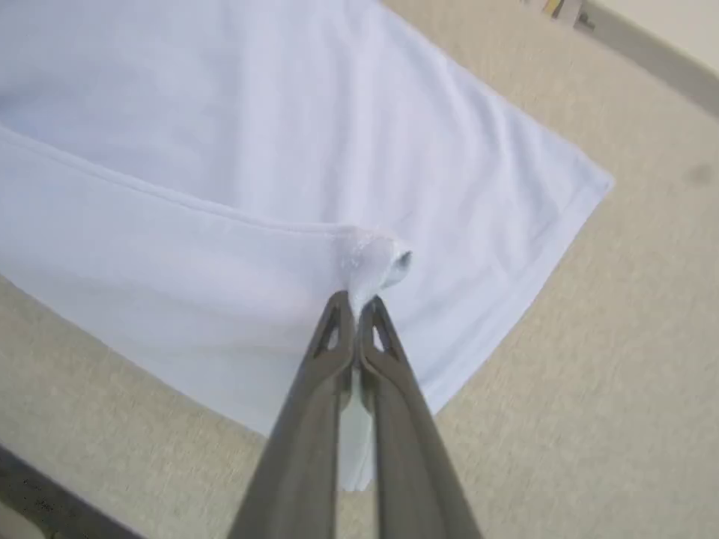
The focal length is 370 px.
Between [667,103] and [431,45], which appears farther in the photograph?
[667,103]

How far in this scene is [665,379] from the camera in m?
0.222

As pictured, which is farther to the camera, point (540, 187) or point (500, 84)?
point (500, 84)

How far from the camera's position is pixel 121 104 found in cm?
20.5

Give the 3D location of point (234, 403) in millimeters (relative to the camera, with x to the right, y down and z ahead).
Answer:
(-62, 67, 183)

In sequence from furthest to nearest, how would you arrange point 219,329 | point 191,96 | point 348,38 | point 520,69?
1. point 520,69
2. point 348,38
3. point 191,96
4. point 219,329

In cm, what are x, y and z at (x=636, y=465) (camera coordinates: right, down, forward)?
(15.2, 10.7, 20.6)

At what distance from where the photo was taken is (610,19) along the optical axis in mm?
313

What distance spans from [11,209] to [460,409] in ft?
0.842

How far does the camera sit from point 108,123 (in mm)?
202

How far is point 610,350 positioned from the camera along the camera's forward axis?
8.62 inches

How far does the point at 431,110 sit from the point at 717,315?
22.5cm

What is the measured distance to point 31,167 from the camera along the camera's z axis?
17.9 cm

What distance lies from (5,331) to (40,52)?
0.162 m

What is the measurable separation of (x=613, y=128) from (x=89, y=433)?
14.71 inches

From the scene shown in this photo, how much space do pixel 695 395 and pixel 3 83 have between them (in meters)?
0.446

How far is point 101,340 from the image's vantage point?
188 mm

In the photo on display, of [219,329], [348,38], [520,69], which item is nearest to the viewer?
[219,329]

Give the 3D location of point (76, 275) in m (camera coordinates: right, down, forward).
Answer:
(-0.143, 0.003, 0.179)

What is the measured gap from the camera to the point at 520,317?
0.213 meters

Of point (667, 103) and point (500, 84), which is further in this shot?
point (667, 103)

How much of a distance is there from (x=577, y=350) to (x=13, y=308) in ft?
1.021

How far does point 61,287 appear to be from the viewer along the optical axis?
7.17 inches
